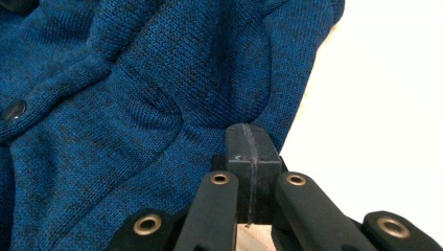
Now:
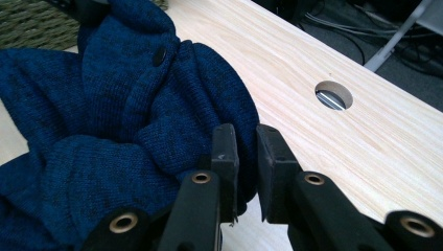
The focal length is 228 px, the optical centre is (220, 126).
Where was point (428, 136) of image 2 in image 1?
out of view
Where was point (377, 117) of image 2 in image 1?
out of view
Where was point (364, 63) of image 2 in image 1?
out of view
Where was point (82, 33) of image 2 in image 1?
moved
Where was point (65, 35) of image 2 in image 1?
out of view
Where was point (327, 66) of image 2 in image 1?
out of view
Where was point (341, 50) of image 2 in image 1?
out of view
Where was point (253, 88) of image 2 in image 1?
out of view
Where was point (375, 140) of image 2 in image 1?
out of view
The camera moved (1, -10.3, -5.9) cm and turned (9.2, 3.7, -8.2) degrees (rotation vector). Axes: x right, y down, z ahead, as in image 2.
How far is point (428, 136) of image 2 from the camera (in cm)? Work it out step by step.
In image 1: out of view, so can't triangulate
Estimated depth: about 26.9 cm
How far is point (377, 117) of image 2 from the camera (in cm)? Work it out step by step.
In image 1: out of view, so can't triangulate
Estimated depth: about 27.9 cm
